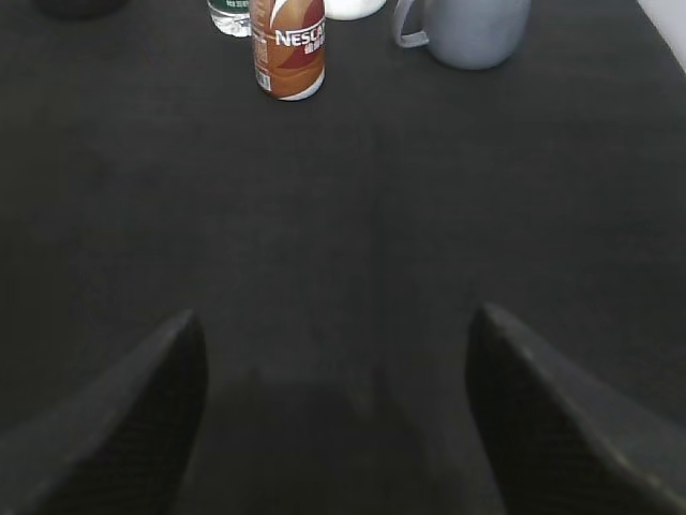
Operator: Find the depth of the spot at pixel (267, 97). A rough figure will do. Reply in plain English.
Robot: 39 centimetres.
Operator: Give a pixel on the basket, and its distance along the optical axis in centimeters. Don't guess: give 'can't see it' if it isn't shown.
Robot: can't see it
